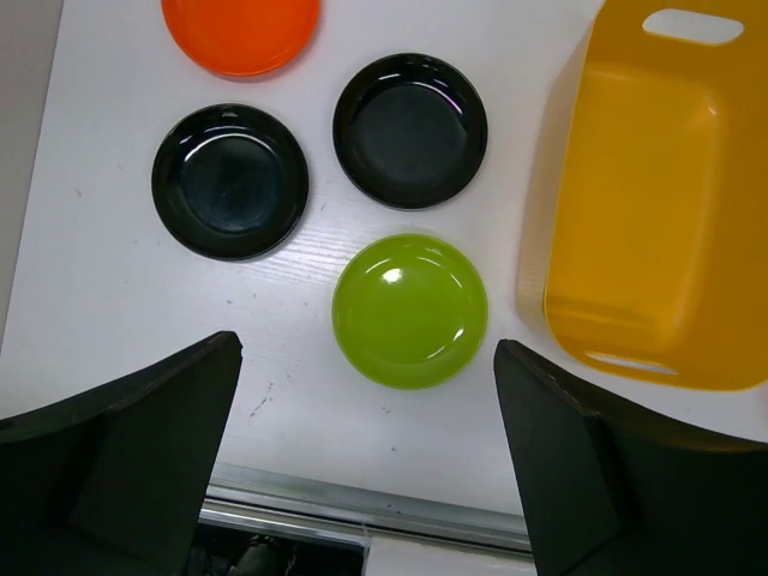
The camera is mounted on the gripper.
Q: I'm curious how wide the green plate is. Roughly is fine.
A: 15 cm
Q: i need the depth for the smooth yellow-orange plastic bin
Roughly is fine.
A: 48 cm
